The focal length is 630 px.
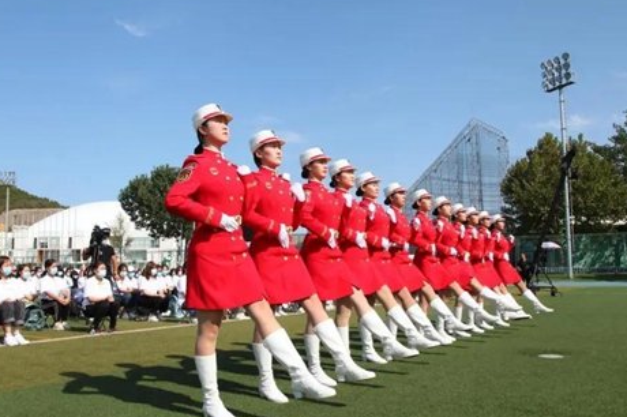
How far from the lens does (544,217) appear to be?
1897 inches

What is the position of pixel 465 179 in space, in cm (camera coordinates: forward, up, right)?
(5563, 252, 1319)

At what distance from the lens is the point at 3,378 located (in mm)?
6971

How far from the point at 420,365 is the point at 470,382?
1.20 m

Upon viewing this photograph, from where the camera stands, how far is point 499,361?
761 centimetres

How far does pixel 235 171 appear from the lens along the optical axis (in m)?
5.35

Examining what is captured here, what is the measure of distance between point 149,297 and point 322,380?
11780 millimetres

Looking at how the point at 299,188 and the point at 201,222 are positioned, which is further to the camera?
the point at 299,188

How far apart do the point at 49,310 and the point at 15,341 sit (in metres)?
4.65

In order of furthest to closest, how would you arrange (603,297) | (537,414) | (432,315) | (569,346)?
(603,297) → (432,315) → (569,346) → (537,414)

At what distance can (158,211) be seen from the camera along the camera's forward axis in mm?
62824

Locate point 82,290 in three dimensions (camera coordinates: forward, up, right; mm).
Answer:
(16045, -2144, -6011)

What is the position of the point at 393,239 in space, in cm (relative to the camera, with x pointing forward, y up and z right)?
(876, -43, 110)

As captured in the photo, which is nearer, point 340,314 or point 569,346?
point 340,314

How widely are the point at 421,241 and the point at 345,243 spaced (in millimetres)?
2579

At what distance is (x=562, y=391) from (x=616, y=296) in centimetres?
1834

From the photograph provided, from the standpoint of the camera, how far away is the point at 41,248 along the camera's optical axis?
69377 mm

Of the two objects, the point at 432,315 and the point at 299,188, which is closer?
the point at 299,188

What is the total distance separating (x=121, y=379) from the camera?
6882 mm

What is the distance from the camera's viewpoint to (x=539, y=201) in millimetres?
48809

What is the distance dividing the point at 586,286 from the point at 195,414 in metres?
29.1

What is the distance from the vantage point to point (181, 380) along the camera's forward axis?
6808 mm

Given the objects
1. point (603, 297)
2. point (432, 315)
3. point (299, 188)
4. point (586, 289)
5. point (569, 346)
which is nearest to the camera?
point (299, 188)
